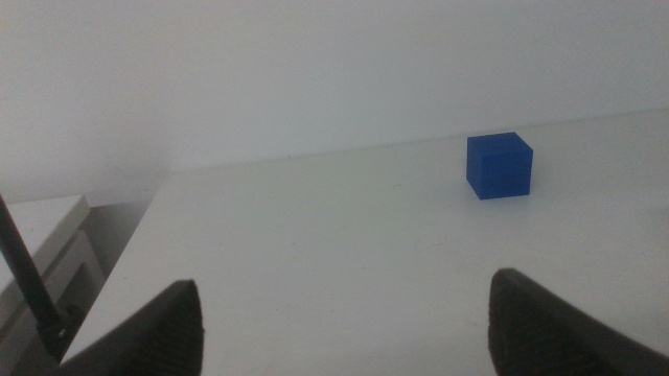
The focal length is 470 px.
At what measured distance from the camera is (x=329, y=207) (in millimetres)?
528

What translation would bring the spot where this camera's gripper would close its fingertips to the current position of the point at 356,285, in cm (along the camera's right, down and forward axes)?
(1.1, 5.3, 28.5)

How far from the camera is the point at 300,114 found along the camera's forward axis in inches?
25.02

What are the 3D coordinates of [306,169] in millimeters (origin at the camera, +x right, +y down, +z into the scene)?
(-44, -28, 628)

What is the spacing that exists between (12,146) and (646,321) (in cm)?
74.1

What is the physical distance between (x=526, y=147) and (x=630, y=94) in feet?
0.906

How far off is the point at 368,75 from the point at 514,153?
22.9 centimetres

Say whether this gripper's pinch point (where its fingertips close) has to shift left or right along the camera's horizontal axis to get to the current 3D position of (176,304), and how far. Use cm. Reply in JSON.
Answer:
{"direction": "left", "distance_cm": 3.9}

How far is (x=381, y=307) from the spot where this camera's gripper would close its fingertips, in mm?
265

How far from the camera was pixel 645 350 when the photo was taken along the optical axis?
0.255 feet

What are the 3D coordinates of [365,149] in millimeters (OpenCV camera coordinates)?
(36, -57, 659)

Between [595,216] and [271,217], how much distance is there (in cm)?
32.6

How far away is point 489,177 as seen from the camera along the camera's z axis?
1.582 ft

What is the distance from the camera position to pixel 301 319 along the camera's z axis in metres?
0.376

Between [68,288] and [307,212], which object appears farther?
[68,288]

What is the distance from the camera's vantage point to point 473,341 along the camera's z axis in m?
0.333

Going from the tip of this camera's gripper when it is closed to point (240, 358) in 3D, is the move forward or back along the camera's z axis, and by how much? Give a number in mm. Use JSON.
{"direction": "forward", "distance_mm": 228}

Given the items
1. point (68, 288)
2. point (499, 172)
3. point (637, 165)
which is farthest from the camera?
point (68, 288)

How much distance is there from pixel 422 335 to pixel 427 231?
0.138 m

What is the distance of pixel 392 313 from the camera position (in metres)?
0.367

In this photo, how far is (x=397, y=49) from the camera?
1.973 feet

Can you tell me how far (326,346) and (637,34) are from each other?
1.840 ft

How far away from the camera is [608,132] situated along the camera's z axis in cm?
60.9

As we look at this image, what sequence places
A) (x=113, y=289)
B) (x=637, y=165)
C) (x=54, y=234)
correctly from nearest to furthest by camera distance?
(x=113, y=289) → (x=637, y=165) → (x=54, y=234)

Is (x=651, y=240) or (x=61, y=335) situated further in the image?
(x=61, y=335)

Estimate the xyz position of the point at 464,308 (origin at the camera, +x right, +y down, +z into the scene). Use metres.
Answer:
(0.095, 0.091, 0.362)
